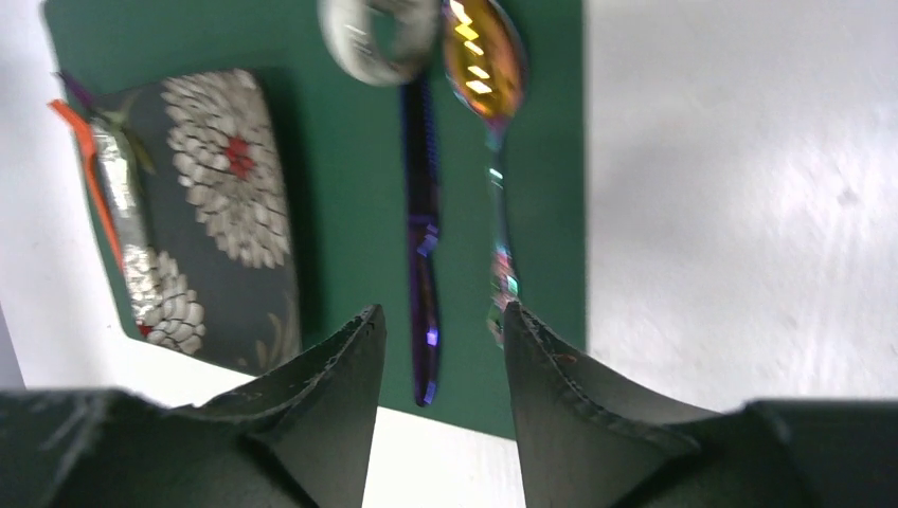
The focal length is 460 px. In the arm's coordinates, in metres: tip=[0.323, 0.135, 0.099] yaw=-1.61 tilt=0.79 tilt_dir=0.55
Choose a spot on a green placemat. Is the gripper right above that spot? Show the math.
Green placemat: at (129, 42)
Spot straight below the gripper: (533, 257)
Gap right in the picture: about -0.310 m
Gap up in the picture: about 0.126 m
Picture right, in the arm's axes = (cos(yaw), sin(yaw)) = (cos(-1.61), sin(-1.61)) = (-0.039, -0.999)
Picture up, in the arm's axes = (-sin(yaw), cos(yaw)) = (0.999, -0.039)
Move = gap right * picture right + gap up * picture up = -0.310 * (-0.039, -0.999) + 0.126 * (0.999, -0.039) = (0.138, 0.305) m
New position = tip + move = (0.323, 0.135) + (0.138, 0.305) = (0.461, 0.440) m
Distance to move = sqrt(0.138^2 + 0.305^2) = 0.335 m
Lined up (within 0.02 m)? 0.335 >= 0.02, so no
